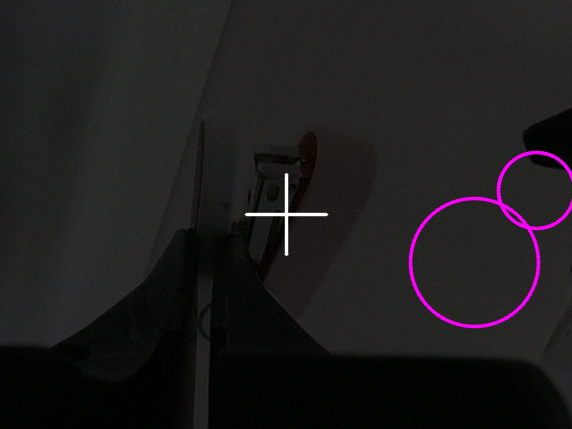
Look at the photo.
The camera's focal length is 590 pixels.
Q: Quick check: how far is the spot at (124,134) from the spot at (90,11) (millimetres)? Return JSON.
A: {"answer_mm": 123}
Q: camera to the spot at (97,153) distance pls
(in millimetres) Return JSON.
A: {"answer_mm": 231}
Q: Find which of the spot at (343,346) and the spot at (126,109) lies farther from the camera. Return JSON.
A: {"answer": "spot at (343,346)"}
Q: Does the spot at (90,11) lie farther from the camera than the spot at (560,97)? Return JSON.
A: {"answer": false}
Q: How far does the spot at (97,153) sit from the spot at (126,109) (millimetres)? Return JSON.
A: {"answer_mm": 38}
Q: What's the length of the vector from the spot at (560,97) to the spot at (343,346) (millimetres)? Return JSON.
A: {"answer_mm": 418}
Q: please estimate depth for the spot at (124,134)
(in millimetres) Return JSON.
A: {"answer_mm": 278}
